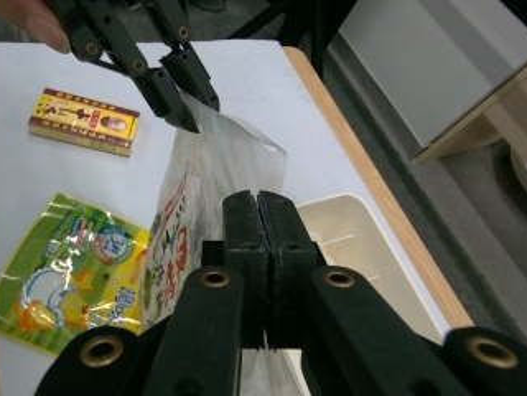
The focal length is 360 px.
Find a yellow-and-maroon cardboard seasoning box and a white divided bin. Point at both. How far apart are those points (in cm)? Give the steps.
Yellow-and-maroon cardboard seasoning box: at (81, 121), depth ≈ 43.3 cm
White divided bin: at (343, 230), depth ≈ 42.3 cm
Gap in the image plane ≈ 34.1 cm
Depth gap = 43.3 - 42.3 = 1.0 cm
Straight-line distance = √(gap in the image plane² + depth gap²) = √(34.1² + 1.0²) = 34.1 cm
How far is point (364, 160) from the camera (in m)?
0.587
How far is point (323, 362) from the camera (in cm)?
6.9
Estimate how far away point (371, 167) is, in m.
0.588
